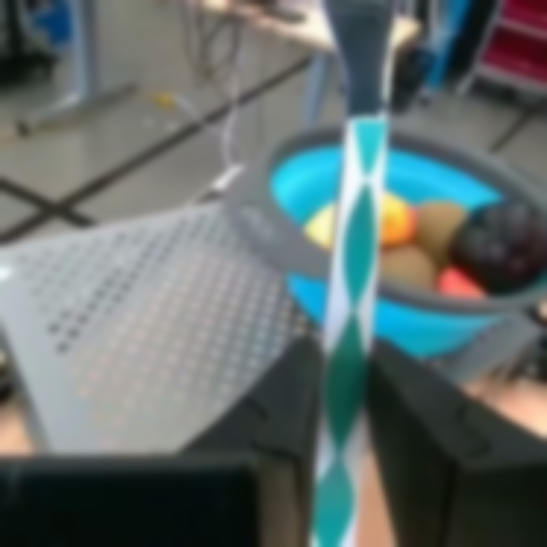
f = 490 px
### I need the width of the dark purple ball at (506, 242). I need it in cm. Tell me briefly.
Best guess: 5.1 cm.

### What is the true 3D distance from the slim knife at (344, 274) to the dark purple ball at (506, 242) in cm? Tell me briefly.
About 20.8 cm.

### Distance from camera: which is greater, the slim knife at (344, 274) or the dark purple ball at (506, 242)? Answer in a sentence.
I'd go with the dark purple ball.

